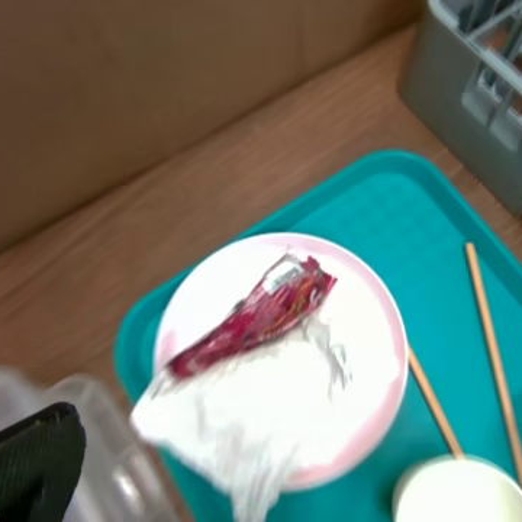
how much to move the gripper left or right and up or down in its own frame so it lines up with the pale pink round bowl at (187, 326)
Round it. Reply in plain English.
Move the gripper 0.09 metres left and 0.13 metres down.
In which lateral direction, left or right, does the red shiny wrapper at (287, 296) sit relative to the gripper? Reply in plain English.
The red shiny wrapper? left.
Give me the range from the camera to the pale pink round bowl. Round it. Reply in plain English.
About 0.36 metres.
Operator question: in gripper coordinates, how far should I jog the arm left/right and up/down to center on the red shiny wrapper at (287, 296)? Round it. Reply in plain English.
Aligning the claw with the red shiny wrapper at (287, 296) in gripper coordinates takes 0.02 metres left and 0.10 metres down.
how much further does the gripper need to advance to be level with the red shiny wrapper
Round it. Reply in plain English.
0.23 metres in the pointing direction.
